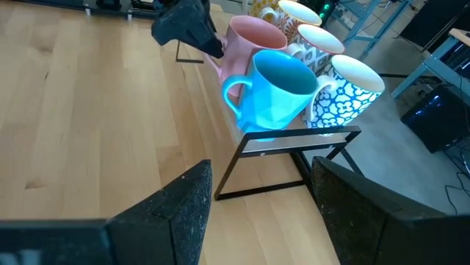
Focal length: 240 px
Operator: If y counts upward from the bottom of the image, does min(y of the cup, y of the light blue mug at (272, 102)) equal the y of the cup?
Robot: No.
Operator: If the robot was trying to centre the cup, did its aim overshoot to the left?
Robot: Yes.
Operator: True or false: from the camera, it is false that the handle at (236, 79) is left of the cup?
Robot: False.
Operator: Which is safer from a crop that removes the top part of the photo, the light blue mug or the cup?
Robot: The light blue mug.
